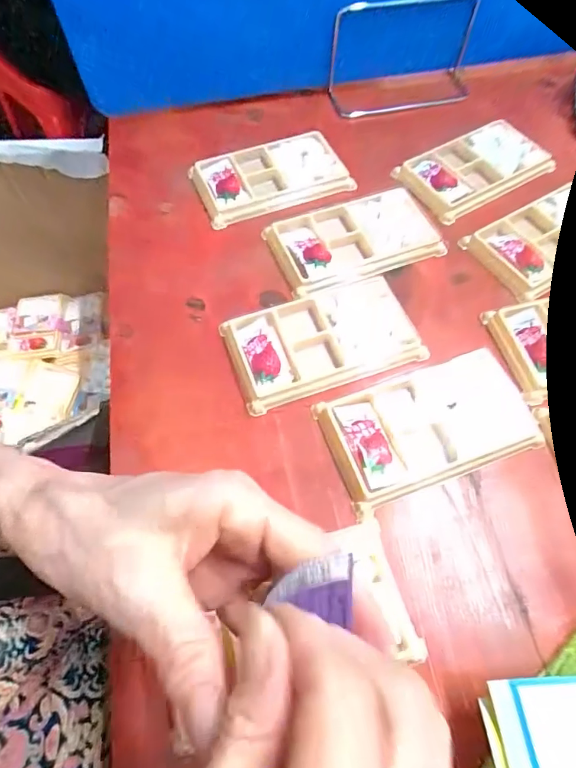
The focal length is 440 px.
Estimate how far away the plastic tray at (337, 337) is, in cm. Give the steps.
Endpoints: (235, 373), (408, 316)
Actual size: about 13.4 cm
Size in the image = sqrt((408 - 235)^2 + (373 - 316)^2) = 182 px
Depth = focal length * actual size / size in the image = 440 * 13.4 / 182 = 32.4 cm
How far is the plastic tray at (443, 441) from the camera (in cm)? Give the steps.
Endpoints: (333, 462), (518, 389)
Actual size: about 13.4 cm
Size in the image = sqrt((518 - 333)^2 + (462 - 389)^2) = 199 px
Depth = focal length * actual size / size in the image = 440 * 13.4 / 199 = 29.6 cm
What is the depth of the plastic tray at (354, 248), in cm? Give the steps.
Endpoints: (275, 262), (428, 219)
Actual size: about 13.4 cm
Size in the image = sqrt((428 - 275)^2 + (262 - 219)^2) = 159 px
Depth = focal length * actual size / size in the image = 440 * 13.4 / 159 = 37.1 cm
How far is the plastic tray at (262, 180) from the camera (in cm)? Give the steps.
Endpoints: (200, 198), (338, 158)
Actual size: about 13.3 cm
Size in the image = sqrt((338 - 200)^2 + (198 - 158)^2) = 144 px
Depth = focal length * actual size / size in the image = 440 * 13.3 / 144 = 40.6 cm
